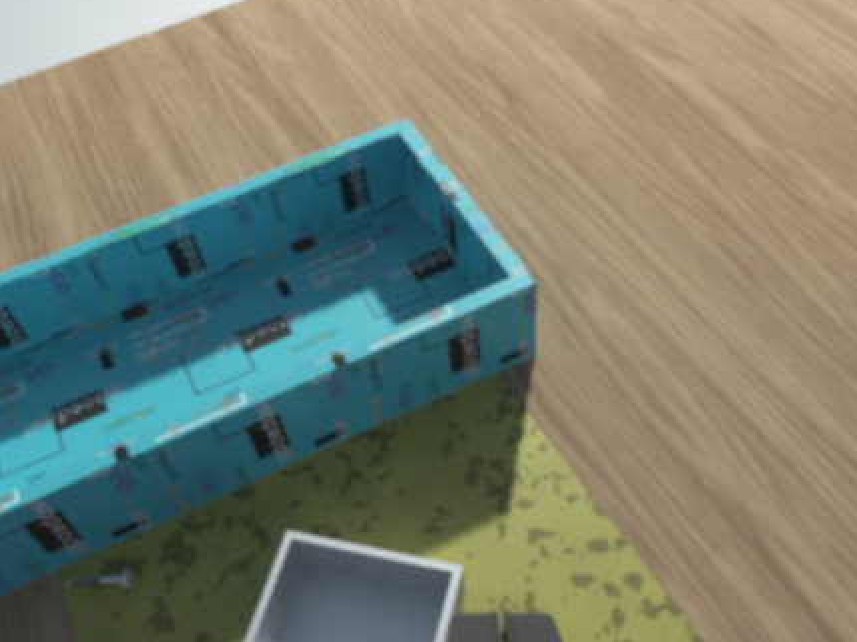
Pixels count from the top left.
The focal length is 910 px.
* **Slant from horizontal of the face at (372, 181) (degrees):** 90°
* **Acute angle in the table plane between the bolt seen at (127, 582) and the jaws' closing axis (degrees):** 2°
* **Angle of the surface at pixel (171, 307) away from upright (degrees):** 90°
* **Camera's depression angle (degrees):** 49°
